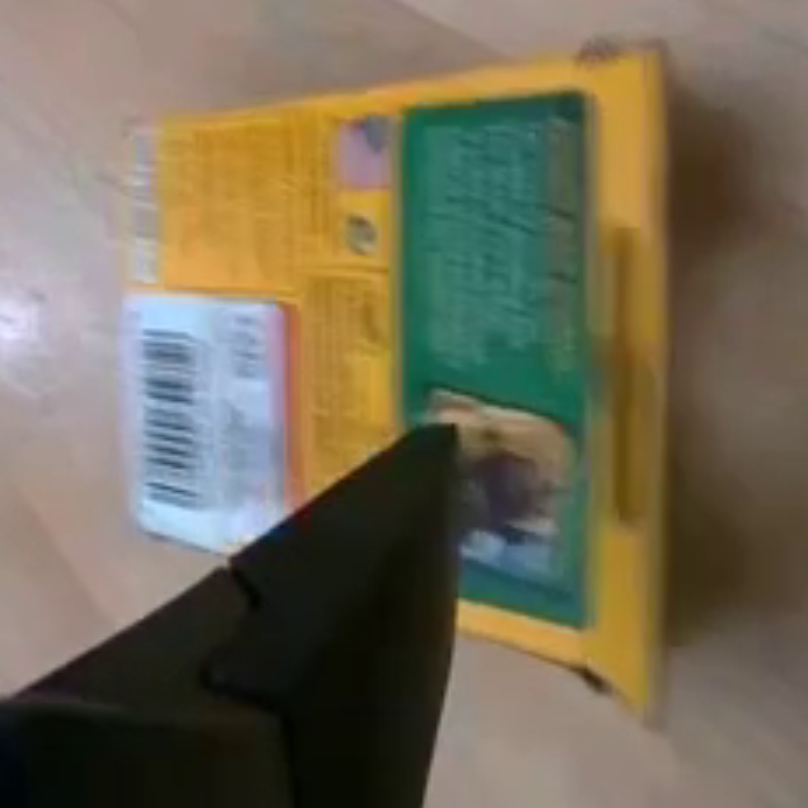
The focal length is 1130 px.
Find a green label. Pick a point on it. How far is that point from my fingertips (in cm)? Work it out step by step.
Where the fingertips would meet: pixel (652, 467), depth ≈ 10.9 cm
Green label: pixel (491, 267), depth ≈ 12.9 cm
Ahead = object depth - fingertip depth = 12.9 - 10.9 = 2.0 cm
Right of the fingertips ≈ -1.6 cm
Down from the fingertips ≈ -1.9 cm
Total distance = √(ahead² + right² + down²) = √(2.0² + (-1.6)² + (-1.9)²) = 3.2 cm
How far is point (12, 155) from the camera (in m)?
0.25
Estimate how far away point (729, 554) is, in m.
0.13
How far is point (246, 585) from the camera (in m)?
0.07
